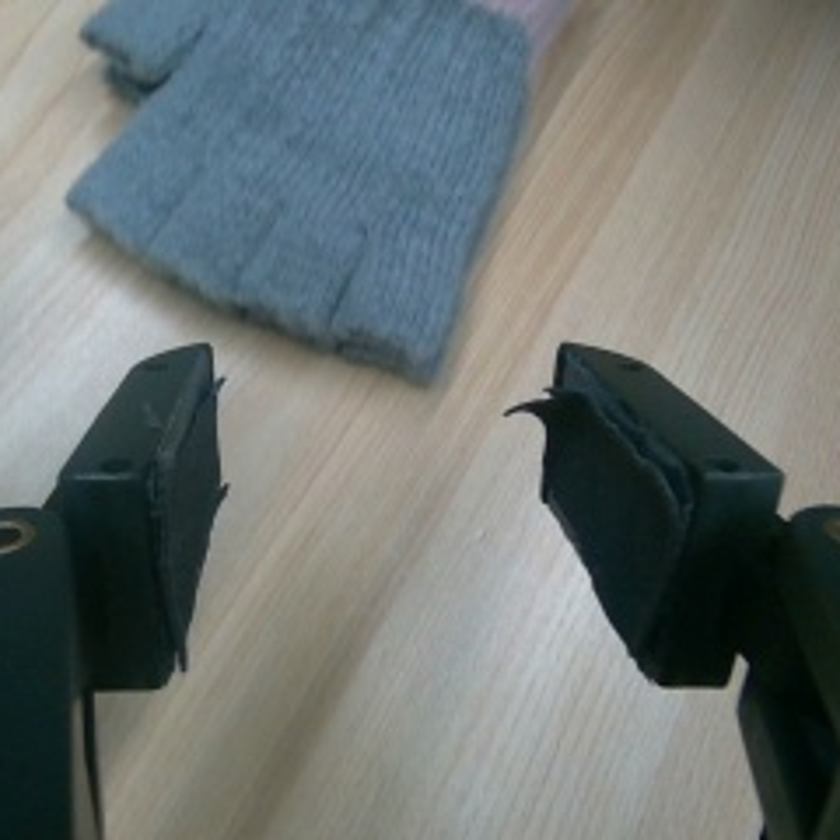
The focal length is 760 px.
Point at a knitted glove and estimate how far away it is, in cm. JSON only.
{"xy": [292, 183], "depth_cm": 18.9}
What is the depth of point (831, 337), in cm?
19.5
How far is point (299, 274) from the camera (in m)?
0.180
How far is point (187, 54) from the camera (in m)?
0.203
